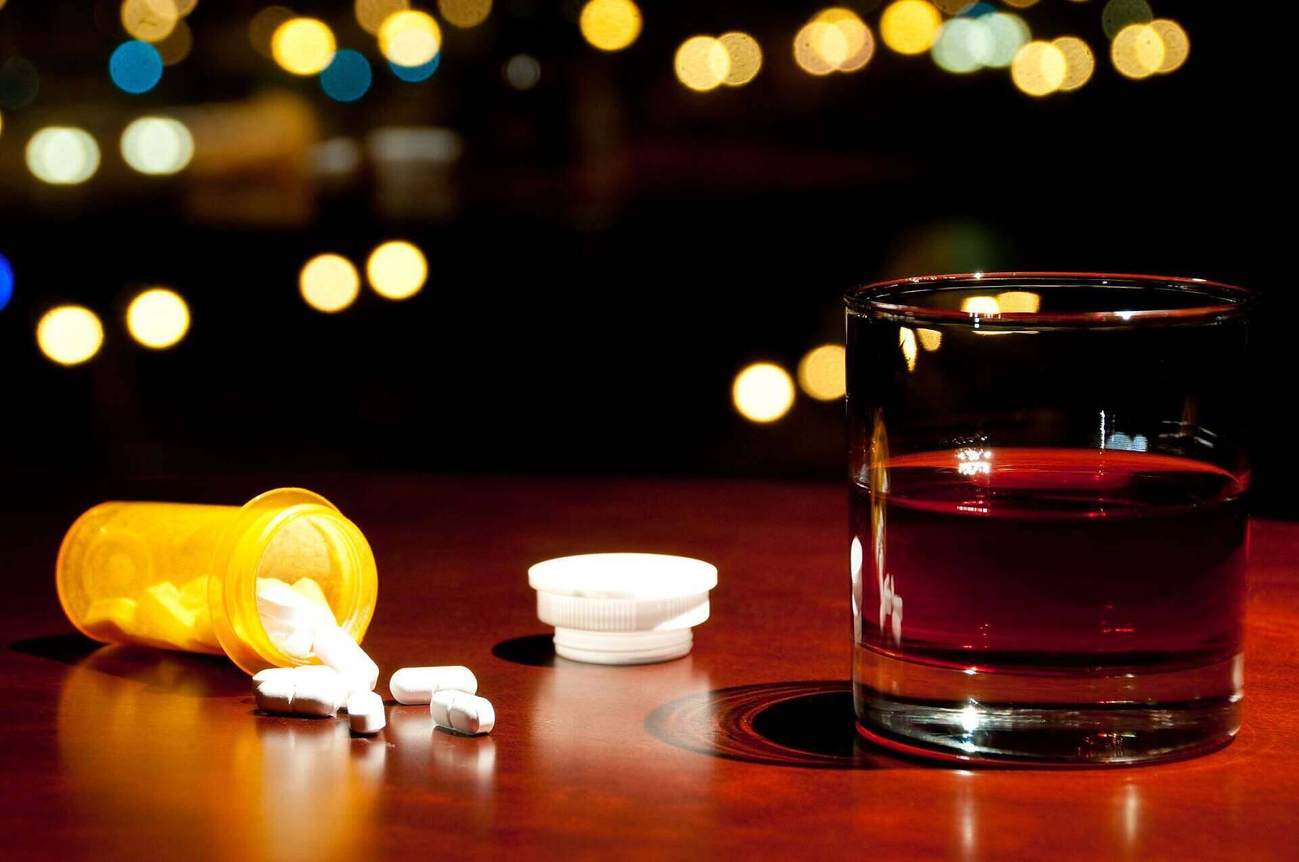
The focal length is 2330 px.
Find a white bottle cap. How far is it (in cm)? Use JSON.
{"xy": [622, 605], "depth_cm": 51.5}
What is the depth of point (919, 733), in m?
0.443
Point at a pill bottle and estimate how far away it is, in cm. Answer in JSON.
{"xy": [211, 571], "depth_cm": 50.5}
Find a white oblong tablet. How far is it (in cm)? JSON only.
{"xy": [430, 683], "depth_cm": 47.9}
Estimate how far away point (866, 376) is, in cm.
45.7
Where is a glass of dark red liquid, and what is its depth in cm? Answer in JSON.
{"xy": [1049, 514], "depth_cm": 43.4}
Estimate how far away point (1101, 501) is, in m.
0.440
